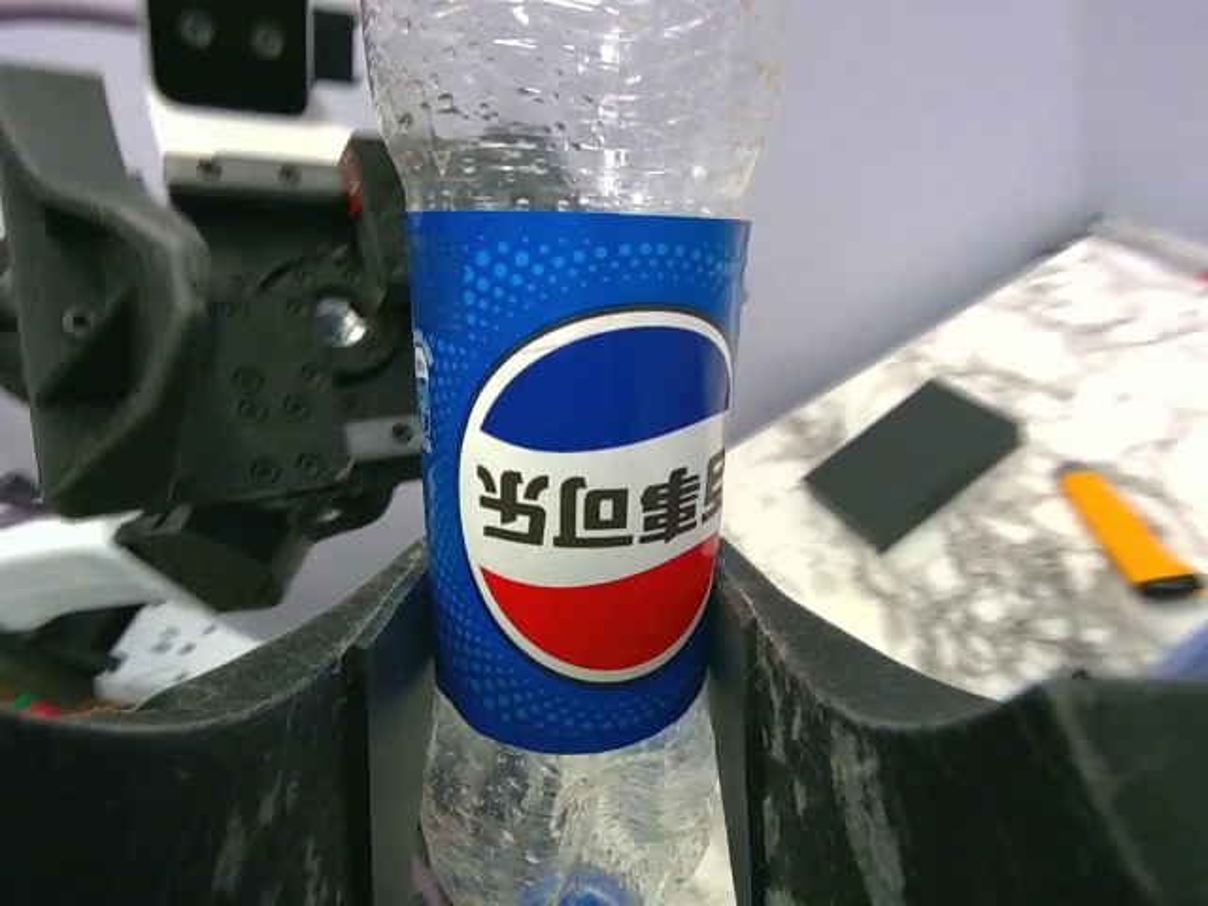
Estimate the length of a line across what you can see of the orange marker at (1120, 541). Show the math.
True span ≈ 3.7 cm
Edge pixels: (1106, 555), (1145, 520)
Span in the image = √((1145 - 1106)² + (555 - 520)²) = 52 px
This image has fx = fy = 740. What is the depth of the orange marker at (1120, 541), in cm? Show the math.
Distance = focal length × true span / span in the image = 740 × 3.7 / 52 = 52.7 cm
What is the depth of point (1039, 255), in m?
0.791
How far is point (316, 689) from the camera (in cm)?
7.9
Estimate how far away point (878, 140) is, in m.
0.681
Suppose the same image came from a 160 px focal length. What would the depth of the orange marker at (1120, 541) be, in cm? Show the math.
Distance = focal length × true span / span in the image = 160 × 3.7 / 52 = 11.4 cm
